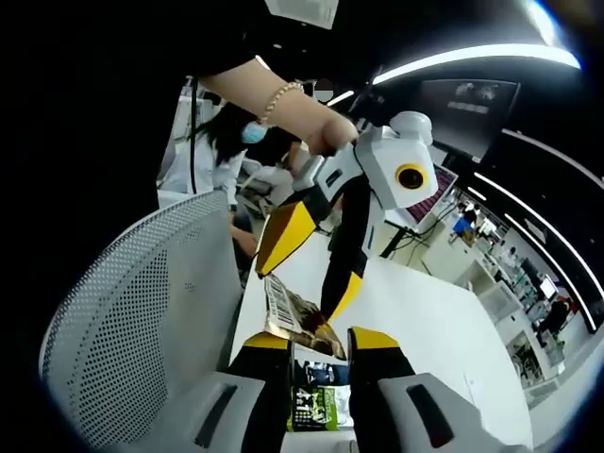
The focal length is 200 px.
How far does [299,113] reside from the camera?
21.9cm

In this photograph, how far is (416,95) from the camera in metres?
0.706

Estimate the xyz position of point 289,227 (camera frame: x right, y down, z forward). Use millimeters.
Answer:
(-14, -4, 115)

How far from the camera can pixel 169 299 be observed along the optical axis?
160 mm

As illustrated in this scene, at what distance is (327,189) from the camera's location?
0.141 metres

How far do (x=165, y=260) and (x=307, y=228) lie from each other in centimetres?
14.7

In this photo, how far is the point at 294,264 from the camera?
0.435m

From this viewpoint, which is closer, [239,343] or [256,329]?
[239,343]

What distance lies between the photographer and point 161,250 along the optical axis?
0.485 ft

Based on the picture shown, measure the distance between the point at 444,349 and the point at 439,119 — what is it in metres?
0.765

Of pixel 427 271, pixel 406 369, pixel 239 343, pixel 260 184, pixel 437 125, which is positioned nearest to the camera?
pixel 406 369

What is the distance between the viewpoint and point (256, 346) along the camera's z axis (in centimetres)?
8.2

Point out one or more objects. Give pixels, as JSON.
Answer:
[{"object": "white mesh chair", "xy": [132, 301]}]

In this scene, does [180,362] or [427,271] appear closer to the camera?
[180,362]

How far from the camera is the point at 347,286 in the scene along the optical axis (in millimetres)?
156

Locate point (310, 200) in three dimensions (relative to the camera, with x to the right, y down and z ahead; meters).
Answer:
(-0.003, -0.022, 0.127)

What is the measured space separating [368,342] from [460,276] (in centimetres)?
269.2

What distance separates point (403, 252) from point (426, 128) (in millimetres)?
2933
